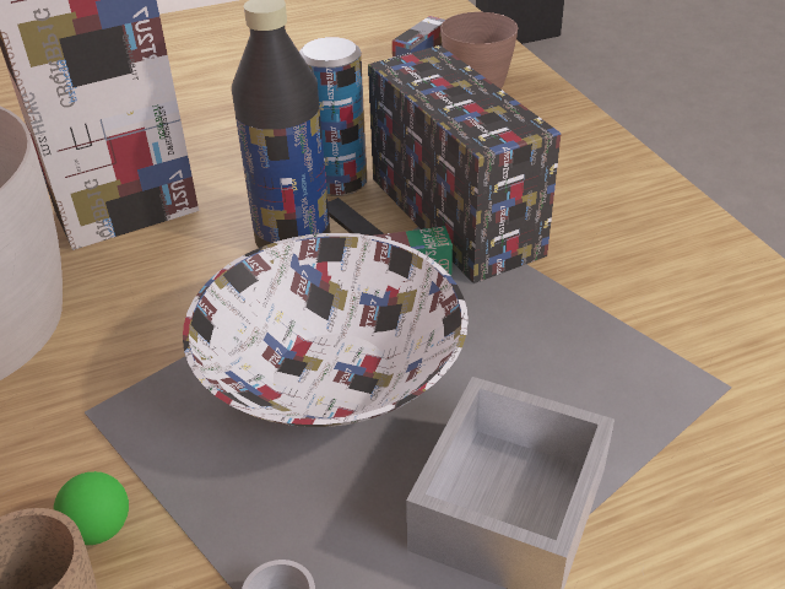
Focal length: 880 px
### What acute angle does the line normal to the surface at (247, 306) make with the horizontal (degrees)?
43

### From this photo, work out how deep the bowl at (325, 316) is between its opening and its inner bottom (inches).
2

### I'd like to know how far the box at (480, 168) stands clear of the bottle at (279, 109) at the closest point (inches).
3

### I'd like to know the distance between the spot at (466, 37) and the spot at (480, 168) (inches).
16

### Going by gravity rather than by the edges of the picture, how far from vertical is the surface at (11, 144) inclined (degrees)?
1

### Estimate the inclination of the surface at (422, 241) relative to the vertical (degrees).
88

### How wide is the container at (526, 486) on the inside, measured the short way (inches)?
3

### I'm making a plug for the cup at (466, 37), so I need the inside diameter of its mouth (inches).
3

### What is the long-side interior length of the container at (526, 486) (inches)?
3

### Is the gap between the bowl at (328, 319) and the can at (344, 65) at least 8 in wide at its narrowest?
nope

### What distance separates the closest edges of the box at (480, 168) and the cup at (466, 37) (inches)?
5

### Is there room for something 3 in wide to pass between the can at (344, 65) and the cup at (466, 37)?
yep

